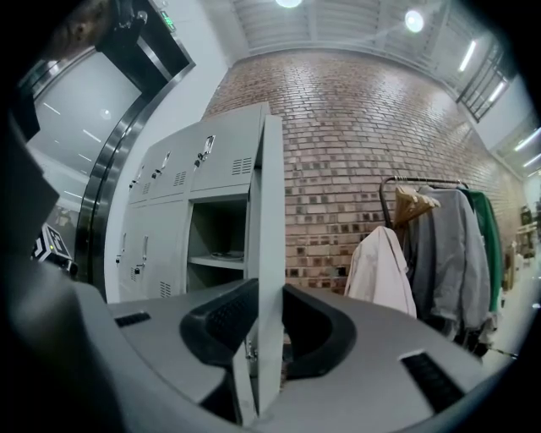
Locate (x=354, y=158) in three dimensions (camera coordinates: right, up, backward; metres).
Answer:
(0.596, 0.396, -0.767)

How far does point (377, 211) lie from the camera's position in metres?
0.66

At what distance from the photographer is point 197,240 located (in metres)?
0.46

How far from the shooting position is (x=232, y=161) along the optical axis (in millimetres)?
419

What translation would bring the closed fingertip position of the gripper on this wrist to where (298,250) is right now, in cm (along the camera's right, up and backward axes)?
(16.8, -15.4, -59.4)

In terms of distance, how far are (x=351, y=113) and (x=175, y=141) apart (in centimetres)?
141.3

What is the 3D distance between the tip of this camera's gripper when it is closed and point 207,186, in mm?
405

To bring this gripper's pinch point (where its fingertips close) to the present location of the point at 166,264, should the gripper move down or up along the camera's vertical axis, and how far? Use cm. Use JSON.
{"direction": "down", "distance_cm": 13.2}

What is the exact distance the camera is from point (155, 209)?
0.46 m

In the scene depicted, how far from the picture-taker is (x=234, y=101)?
1.24 m

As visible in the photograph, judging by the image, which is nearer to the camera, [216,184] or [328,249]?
[216,184]

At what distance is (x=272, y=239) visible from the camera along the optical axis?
0.354 ft

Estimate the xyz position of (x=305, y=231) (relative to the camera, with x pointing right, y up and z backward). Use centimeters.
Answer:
(20.2, -9.8, -71.9)

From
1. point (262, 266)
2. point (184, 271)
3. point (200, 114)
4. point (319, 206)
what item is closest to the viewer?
point (262, 266)

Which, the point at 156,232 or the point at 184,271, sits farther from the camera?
the point at 156,232

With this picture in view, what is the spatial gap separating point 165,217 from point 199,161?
269 millimetres

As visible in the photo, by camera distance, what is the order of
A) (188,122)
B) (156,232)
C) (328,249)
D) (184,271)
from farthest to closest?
(188,122) > (328,249) > (156,232) > (184,271)

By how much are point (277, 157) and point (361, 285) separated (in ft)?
1.87

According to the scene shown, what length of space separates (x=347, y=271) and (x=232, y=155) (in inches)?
31.77

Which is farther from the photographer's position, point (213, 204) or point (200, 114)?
point (200, 114)

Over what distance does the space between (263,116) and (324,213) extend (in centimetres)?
59.8

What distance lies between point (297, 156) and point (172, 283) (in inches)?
38.95

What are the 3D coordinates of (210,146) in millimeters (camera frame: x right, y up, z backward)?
(-250, 283, -469)

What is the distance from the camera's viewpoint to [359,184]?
720mm

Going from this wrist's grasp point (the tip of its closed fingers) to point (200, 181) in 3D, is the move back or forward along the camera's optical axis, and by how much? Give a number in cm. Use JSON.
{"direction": "forward", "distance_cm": 32.2}

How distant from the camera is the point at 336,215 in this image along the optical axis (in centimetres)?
70.7

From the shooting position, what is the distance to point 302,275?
664mm
